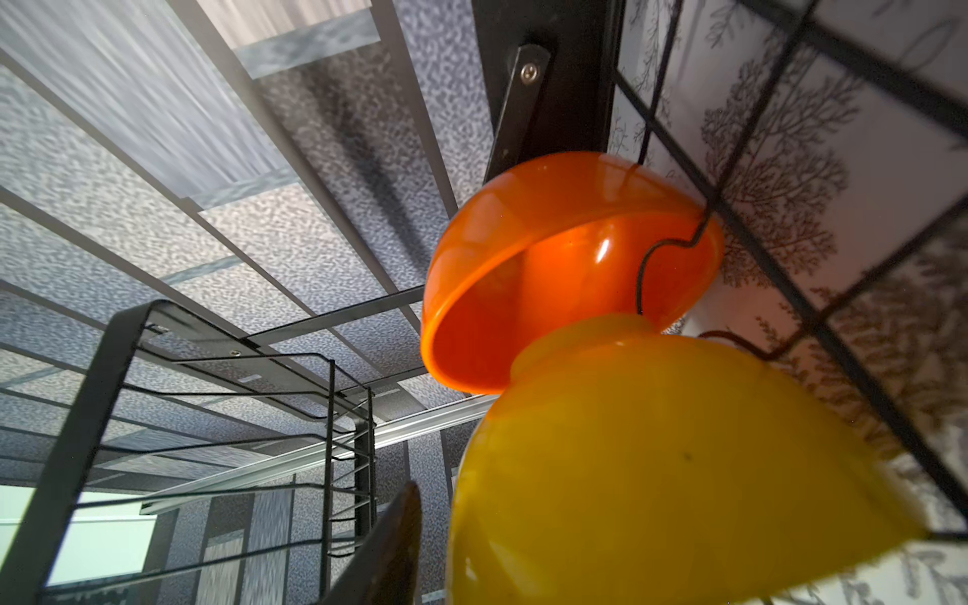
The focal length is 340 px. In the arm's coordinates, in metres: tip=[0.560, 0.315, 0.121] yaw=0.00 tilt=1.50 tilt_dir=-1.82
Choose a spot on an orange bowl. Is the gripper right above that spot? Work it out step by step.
Orange bowl: pixel (556, 202)
Where the gripper would land: (857, 404)
Error right in the picture: about -0.068 m
Error up in the picture: about -0.010 m, ignoring height (the point only appears above the landing spot because of the viewpoint)
Picture right, in the arm's axes = (cos(yaw), sin(yaw)) = (cos(0.00), sin(0.00)) = (1.000, 0.000)
Picture up, in the arm's axes = (-sin(yaw), cos(yaw)) = (0.000, 1.000)
Move = error right * picture right + error up * picture up = -0.068 * (1.000, 0.000) + (-0.010) * (0.000, 1.000) = (-0.068, -0.010) m
Goal = tip + move = (0.560, 0.315) + (-0.068, -0.010) = (0.492, 0.305) m
Length of the move = sqrt((-0.068)^2 + (-0.010)^2) = 0.069 m
Lined up (within 0.02 m)? 0.069 >= 0.02, so no
